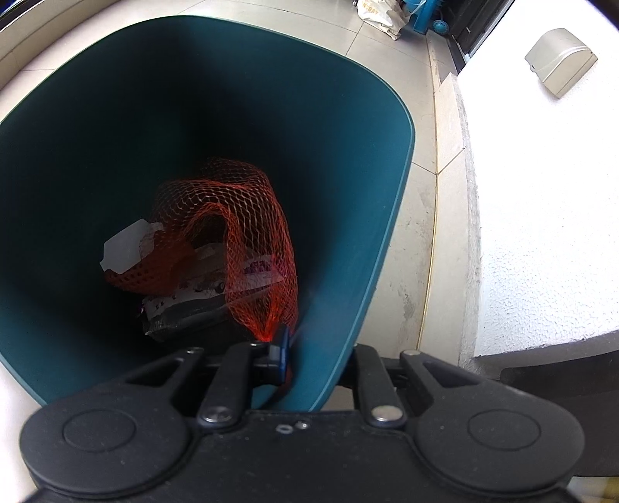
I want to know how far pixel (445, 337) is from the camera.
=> 364mm
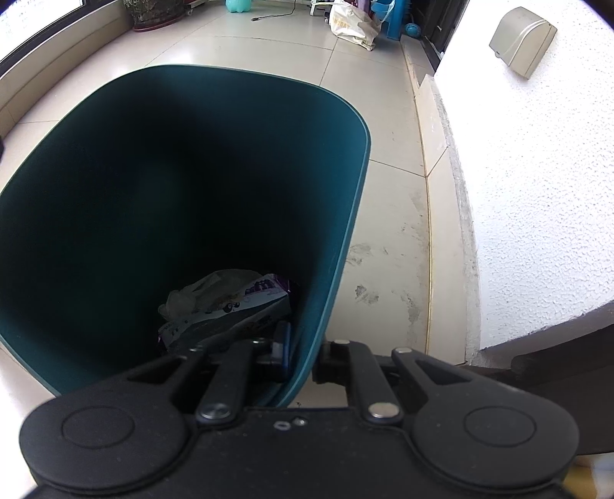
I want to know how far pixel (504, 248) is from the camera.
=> 321mm
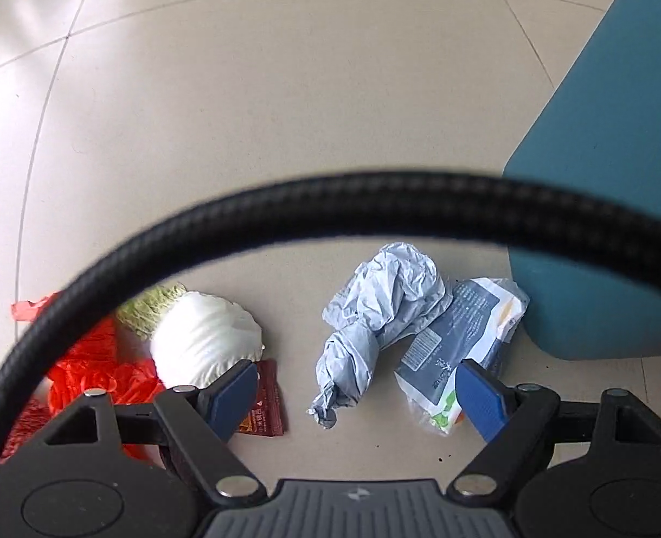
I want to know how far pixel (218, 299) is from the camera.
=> 280mm
